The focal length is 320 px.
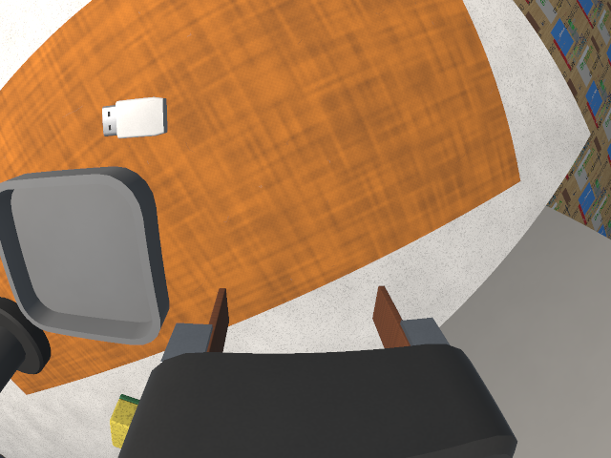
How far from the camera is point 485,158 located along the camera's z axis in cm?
20.5

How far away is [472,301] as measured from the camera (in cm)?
49.0

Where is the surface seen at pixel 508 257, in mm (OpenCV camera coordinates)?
(354, 48, 474)

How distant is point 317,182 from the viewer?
0.199m

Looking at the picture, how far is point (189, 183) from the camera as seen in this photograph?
0.190m

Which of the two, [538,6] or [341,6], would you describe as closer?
[341,6]

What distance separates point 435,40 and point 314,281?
0.613 ft

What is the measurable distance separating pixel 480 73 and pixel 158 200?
239mm

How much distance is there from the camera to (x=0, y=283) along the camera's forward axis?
0.648 ft

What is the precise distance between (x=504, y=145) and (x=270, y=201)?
0.179 meters

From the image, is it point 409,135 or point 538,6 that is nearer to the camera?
point 409,135

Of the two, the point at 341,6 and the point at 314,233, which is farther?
the point at 314,233

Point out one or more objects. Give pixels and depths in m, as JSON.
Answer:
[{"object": "plug", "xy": [136, 117], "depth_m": 0.162}, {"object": "tray", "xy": [83, 252], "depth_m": 0.194}]

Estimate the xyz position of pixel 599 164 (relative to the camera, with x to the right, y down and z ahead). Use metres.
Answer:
(1.498, -0.317, 1.099)

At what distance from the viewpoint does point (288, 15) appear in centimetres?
15.9

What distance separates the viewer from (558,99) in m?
0.194

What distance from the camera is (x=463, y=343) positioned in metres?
0.452

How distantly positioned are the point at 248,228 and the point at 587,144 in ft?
5.499
